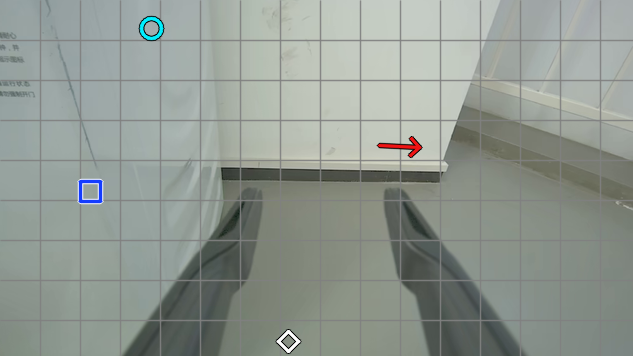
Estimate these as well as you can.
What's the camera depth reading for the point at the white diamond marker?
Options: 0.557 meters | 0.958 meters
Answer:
0.557 meters
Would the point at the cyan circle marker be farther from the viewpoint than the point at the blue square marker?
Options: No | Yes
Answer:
Yes
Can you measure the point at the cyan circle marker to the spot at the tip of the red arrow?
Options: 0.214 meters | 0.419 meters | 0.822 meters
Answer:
0.822 meters
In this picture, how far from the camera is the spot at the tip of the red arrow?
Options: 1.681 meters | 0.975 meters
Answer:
0.975 meters
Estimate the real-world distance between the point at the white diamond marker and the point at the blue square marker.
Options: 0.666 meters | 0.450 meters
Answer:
0.450 meters
